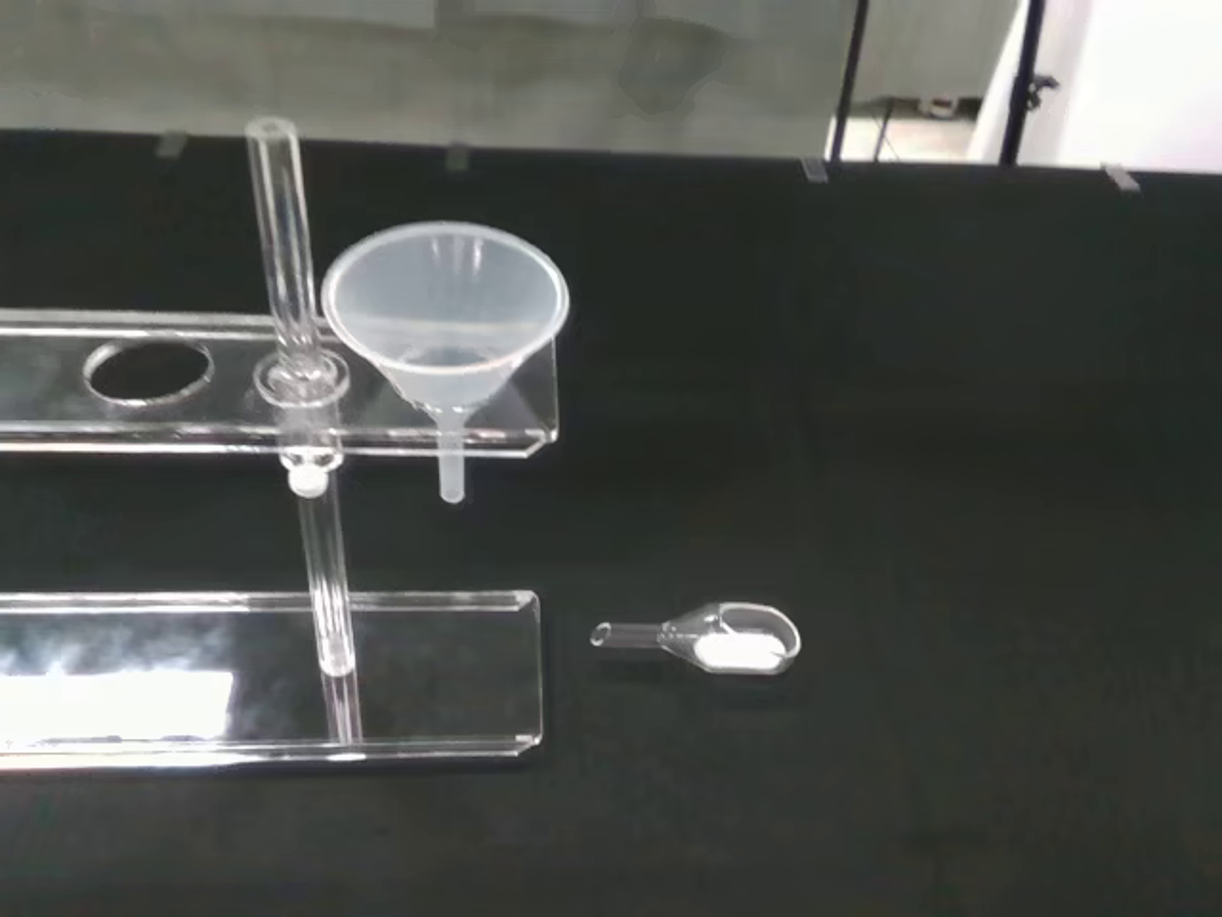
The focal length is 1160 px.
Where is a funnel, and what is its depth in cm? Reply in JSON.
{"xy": [447, 304], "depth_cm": 47.1}
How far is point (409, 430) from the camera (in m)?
0.436
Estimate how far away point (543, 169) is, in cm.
98.6
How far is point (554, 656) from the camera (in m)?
0.591
